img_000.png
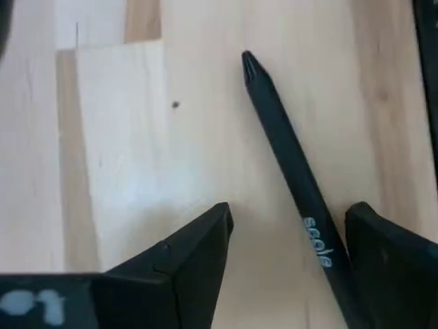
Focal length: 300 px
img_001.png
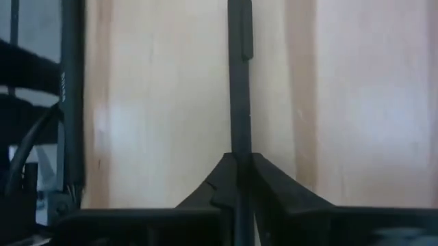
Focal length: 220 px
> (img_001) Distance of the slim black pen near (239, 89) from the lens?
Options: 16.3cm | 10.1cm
10.1cm
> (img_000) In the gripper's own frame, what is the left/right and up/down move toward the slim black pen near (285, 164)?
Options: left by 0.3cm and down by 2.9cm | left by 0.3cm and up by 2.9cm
left by 0.3cm and up by 2.9cm
